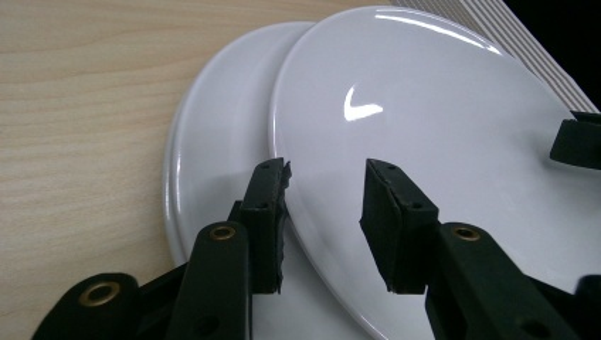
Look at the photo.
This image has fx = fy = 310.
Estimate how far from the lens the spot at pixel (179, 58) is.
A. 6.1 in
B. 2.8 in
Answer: A.
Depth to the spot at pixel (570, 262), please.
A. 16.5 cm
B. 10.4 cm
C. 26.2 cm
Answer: A.
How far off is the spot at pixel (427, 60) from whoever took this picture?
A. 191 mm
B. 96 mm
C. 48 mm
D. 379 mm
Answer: A.
